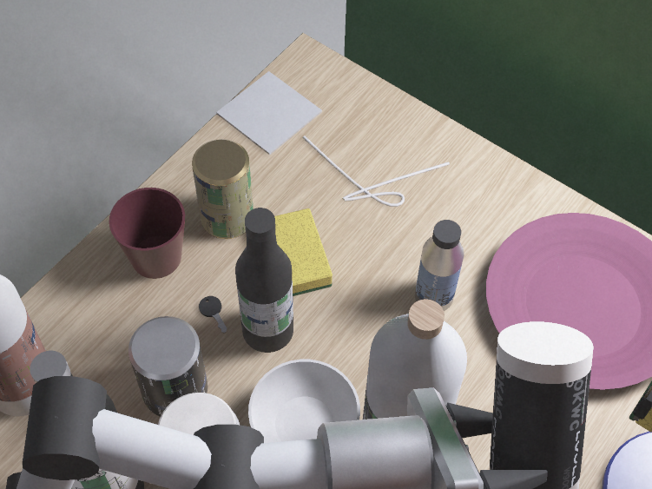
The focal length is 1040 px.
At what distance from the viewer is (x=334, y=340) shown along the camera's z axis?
3.971ft

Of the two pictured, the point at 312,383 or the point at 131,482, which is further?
the point at 312,383

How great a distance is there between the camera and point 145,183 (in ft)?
4.347

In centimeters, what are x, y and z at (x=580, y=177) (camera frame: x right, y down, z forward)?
(36.5, -9.6, 149.4)

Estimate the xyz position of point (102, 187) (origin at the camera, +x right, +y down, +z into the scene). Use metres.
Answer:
(-0.446, -0.114, 2.072)

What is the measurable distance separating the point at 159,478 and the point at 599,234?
72.6 cm

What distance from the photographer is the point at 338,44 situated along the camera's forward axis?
228.3 centimetres

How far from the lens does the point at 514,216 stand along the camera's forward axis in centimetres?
130.5

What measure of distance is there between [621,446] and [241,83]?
4.338ft

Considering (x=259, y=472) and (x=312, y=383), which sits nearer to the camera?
(x=259, y=472)

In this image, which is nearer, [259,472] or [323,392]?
[259,472]

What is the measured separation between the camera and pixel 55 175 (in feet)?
6.842

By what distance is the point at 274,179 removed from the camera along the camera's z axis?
1.331 metres

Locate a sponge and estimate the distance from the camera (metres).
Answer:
[303, 251], 1.241 metres

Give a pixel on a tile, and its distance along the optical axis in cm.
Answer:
(269, 112), 138.4 cm

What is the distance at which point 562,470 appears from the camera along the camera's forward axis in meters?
0.760

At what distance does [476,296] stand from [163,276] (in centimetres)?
37.5

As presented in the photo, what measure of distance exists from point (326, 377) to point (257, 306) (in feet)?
0.395

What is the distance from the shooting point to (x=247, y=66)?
2.246 meters

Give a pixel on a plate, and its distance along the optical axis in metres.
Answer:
(589, 290), 1.245 metres
